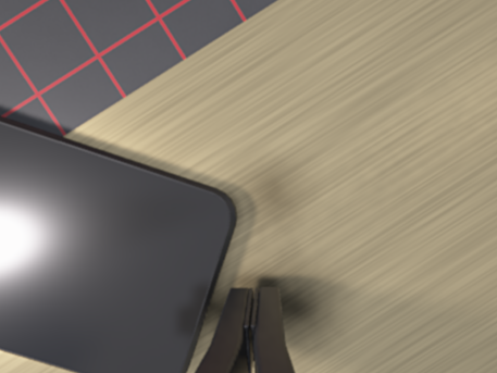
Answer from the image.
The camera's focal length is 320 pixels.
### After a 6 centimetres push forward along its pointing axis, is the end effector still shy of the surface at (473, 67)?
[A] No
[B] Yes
[A] No

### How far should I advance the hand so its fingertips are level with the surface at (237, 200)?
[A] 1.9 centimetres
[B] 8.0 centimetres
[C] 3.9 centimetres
[A] 1.9 centimetres

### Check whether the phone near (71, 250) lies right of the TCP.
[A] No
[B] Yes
[A] No

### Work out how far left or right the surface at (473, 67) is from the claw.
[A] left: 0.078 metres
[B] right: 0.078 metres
[B] right: 0.078 metres

